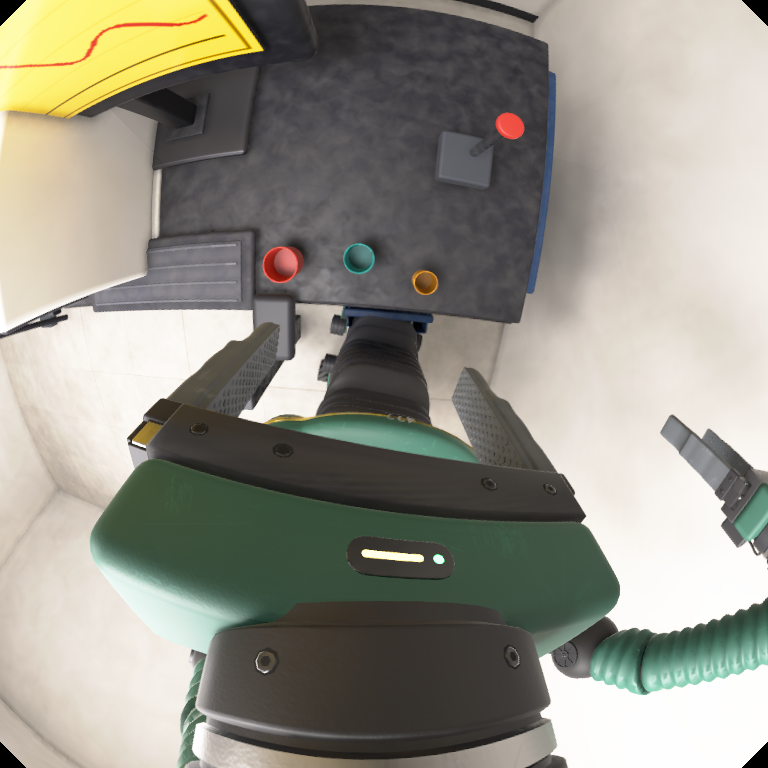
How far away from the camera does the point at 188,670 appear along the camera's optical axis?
1.347 meters

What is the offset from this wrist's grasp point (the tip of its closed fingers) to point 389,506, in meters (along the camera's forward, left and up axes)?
(-0.124, -0.009, -0.037)

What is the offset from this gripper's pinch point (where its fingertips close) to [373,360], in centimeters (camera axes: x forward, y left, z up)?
(68.9, 2.1, 5.3)

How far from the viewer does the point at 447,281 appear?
724 mm

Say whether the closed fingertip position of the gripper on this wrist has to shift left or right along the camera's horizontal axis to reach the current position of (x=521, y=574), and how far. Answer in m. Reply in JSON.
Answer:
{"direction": "right", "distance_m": 0.035}

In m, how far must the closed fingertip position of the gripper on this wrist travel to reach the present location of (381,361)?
0.695

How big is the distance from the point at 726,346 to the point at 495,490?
779 mm

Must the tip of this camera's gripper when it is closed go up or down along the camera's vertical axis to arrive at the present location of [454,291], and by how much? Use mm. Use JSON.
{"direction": "up", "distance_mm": 213}

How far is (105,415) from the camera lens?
6.102 ft

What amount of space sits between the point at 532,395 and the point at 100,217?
5.264ft

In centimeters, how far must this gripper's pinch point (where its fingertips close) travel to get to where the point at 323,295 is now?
59.9

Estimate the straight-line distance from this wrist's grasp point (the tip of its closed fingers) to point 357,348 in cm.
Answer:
76.6

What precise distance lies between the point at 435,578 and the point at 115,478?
3475 millimetres

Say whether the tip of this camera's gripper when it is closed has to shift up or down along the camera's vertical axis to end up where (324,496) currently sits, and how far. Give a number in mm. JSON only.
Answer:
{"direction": "down", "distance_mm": 34}

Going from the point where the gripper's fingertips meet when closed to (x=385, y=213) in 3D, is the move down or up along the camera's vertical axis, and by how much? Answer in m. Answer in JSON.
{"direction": "up", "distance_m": 0.376}

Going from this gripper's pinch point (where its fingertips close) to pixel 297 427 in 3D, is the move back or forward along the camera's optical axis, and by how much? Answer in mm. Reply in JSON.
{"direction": "forward", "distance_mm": 378}

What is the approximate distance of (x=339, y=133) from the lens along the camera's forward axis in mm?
555

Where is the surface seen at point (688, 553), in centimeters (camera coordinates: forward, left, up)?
(40.4, -69.7, -38.8)

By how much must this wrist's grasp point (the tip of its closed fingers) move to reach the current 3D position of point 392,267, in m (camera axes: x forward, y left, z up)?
(0.522, -0.028, 0.261)

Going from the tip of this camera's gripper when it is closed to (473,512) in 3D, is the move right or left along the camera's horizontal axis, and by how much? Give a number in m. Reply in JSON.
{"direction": "right", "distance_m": 0.028}
